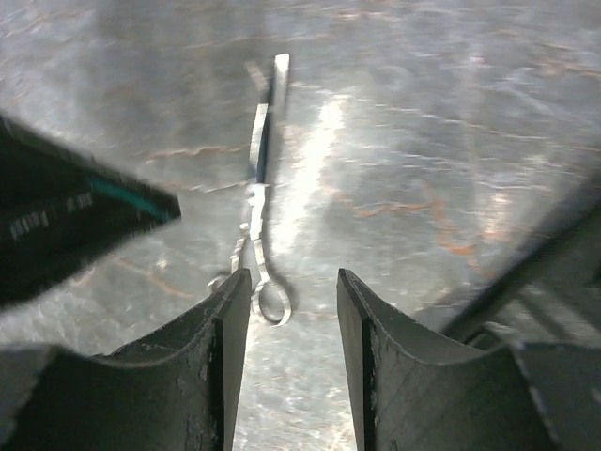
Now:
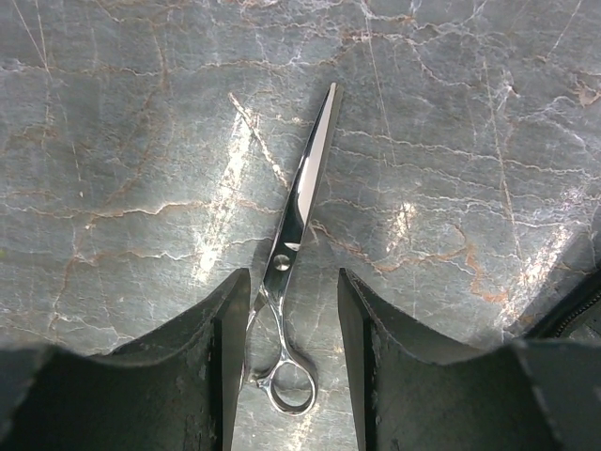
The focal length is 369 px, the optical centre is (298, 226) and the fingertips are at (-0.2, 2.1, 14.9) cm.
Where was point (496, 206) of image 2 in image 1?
[462, 166]
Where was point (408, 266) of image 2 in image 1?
[383, 214]
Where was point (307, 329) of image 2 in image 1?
[285, 256]
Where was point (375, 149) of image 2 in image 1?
[355, 111]
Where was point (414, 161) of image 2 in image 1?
[390, 122]
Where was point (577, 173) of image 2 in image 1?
[539, 140]
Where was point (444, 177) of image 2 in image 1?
[416, 137]
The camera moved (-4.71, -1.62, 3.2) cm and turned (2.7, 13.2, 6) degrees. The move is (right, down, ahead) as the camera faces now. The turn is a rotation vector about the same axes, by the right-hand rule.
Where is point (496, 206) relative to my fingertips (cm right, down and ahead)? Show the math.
Match in image 1: (462, 166)
Lens distortion: small
With the camera's turn undone = (462, 166) rotated by (-2.7, -13.2, -6) degrees = (362, 176)
Parallax in x = 362 - 496 = -134 px
Pixels from centre = 362 - 298 = 64 px
Depth = (focal length × move right - pixels from centre × move ahead) / parallax = (369 × (-4.71) - 64 × 3.2) / (-134) = (-1737.99 - 204.8) / (-134) = -1942.79 / (-134) = 14.5 cm
Right of the camera = (x - centre x) × depth / focal length = (496 - 298) × 14.5 / 369 = 7.8 cm
Down from the camera = (y - centre y) × depth / focal length = (206 - 226) × 14.5 / 369 = -0.8 cm
From the fingertips = (right, down, depth) - fingertips = (7.8, -0.8, 14.5) - (-0.2, 2.1, 14.9) = (8.0, -2.9, -0.4) cm
Would the fingertips close on that exact spot? no
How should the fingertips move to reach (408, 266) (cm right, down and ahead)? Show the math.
Match in image 1: (383, 214)
Lens distortion: small
With the camera's turn undone = (383, 214) rotated by (-2.7, -13.2, -6) degrees = (296, 227)
Parallax in x = 296 - 408 = -112 px
Pixels from centre = 296 - 298 = -2 px
Depth = (focal length × move right - pixels from centre × move ahead) / parallax = (369 × (-4.71) - (-2) × 3.2) / (-112) = (-1737.99 - (-6.4)) / (-112) = -1731.59 / (-112) = 15.5 cm
Right of the camera = (x - centre x) × depth / focal length = (408 - 298) × 15.5 / 369 = 4.6 cm
Down from the camera = (y - centre y) × depth / focal length = (266 - 226) × 15.5 / 369 = 1.7 cm
From the fingertips = (right, down, depth) - fingertips = (4.6, 1.7, 15.5) - (-0.2, 2.1, 14.9) = (4.8, -0.4, 0.6) cm
Would the fingertips close on that exact spot? maybe
